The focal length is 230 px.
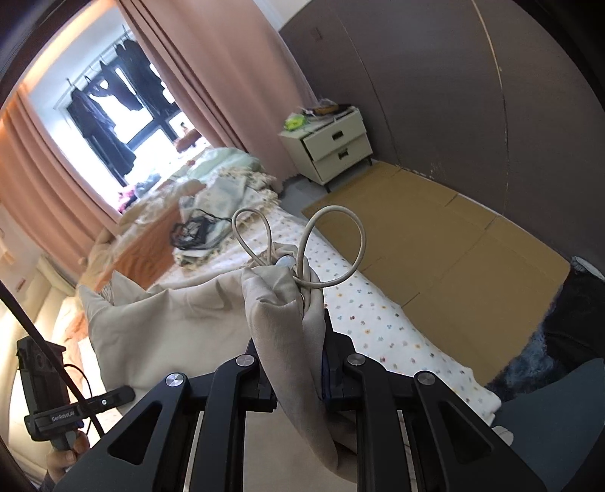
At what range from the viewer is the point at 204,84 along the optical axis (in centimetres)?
108.7

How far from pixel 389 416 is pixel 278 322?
0.159 ft

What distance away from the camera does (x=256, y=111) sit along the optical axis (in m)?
1.297

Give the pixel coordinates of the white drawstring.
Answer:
[333, 246]

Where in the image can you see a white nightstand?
[329, 148]

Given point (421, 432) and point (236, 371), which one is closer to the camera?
point (421, 432)

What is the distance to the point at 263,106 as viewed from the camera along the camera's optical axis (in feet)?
4.254

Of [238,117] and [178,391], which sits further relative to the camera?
[238,117]

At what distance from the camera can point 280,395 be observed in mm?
73

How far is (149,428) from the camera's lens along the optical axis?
1.87 inches

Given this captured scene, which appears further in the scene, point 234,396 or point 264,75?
point 264,75

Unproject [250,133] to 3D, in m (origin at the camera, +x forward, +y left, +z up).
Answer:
(1.351, 0.293, 0.755)

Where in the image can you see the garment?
(170,322)

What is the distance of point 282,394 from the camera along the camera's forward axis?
2.88 inches

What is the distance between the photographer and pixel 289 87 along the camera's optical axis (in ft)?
4.226

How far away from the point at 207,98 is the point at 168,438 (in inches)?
62.77

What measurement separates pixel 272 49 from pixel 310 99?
0.454m

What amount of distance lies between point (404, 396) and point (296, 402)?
38 millimetres

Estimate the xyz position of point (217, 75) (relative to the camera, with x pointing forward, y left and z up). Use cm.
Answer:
(108.0, 47.4, 106.6)

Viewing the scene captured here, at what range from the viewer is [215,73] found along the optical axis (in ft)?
3.515
